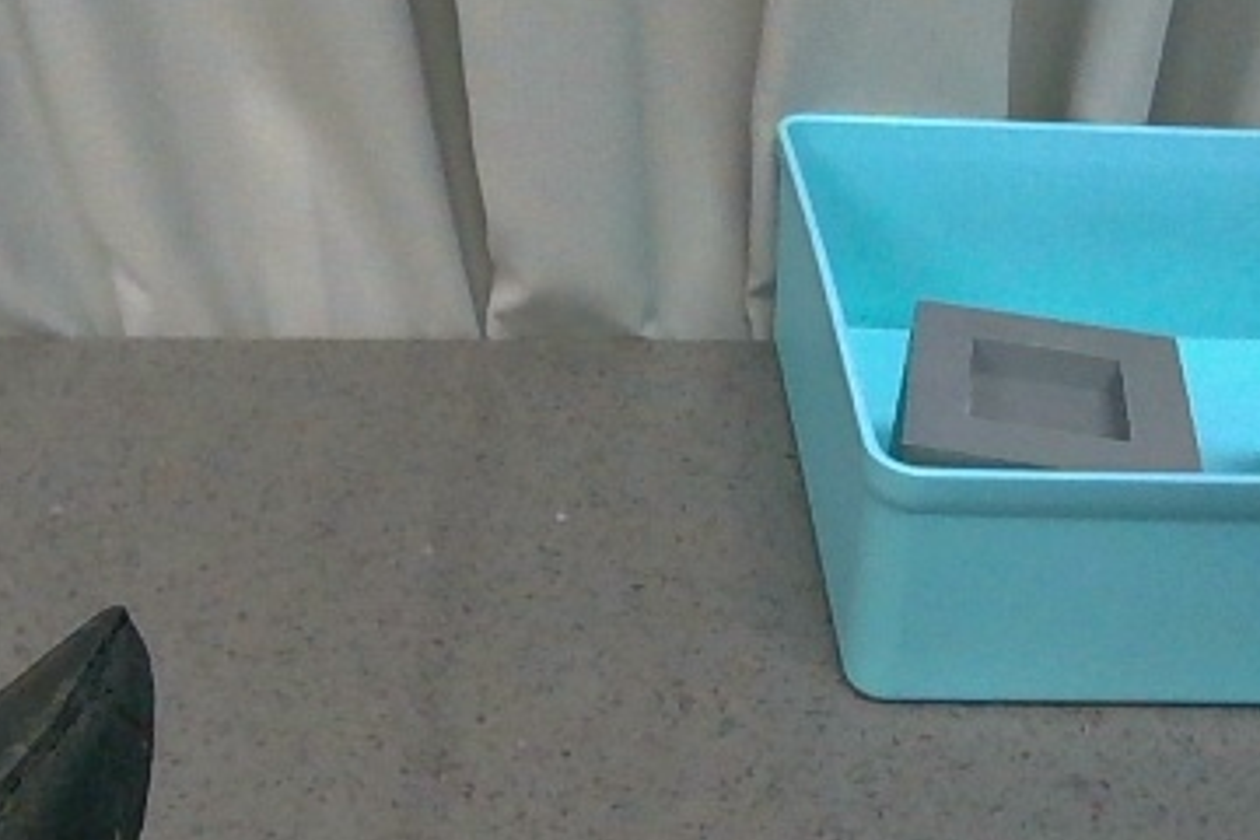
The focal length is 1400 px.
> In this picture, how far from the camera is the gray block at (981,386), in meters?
Roughly 0.475 metres
